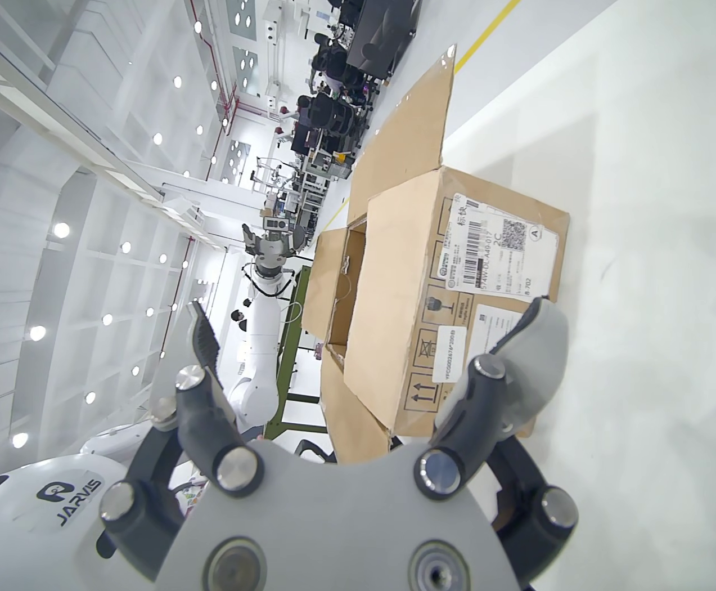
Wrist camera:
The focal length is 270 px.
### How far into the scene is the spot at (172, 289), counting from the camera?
6.313 metres

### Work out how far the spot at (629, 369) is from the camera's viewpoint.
0.203 metres

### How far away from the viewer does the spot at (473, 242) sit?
0.235 metres

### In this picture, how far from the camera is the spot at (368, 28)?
2.744 metres

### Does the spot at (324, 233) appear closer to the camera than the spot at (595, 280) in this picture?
no

